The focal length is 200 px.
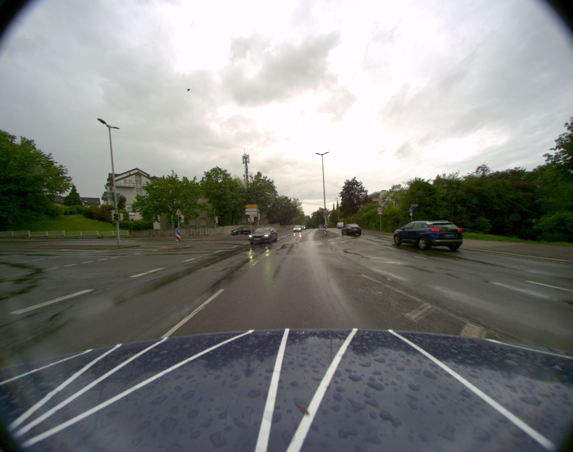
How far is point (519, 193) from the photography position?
2313 cm

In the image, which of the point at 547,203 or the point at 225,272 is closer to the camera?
the point at 225,272

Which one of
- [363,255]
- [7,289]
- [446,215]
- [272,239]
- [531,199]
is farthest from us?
[531,199]

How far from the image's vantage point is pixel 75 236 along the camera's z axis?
29.5 m

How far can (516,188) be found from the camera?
87.2 ft

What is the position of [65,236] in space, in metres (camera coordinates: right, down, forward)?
(-32.30, 1.28, 29.25)

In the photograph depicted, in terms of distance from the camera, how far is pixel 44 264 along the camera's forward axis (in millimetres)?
10320

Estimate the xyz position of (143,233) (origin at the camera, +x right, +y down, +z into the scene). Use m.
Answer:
(-22.94, 0.84, 32.06)

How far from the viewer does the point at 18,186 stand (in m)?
29.0

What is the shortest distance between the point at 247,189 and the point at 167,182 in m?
16.0

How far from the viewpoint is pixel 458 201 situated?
81.9 feet

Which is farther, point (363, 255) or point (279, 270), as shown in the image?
point (363, 255)

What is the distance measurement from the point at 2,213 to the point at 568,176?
218ft

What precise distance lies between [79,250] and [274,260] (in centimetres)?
1674

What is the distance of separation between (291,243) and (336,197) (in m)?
57.1

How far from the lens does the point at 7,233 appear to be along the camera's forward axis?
29756 mm

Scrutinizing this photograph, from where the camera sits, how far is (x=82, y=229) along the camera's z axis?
37629mm

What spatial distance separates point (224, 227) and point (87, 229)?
84.5 feet

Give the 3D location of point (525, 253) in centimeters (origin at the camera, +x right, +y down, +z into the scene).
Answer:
(1114, 117, 942)

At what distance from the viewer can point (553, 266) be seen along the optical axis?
6938mm

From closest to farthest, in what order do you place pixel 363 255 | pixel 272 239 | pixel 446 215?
pixel 363 255 < pixel 272 239 < pixel 446 215

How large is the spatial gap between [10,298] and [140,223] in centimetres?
5549

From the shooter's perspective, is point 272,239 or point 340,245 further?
point 272,239
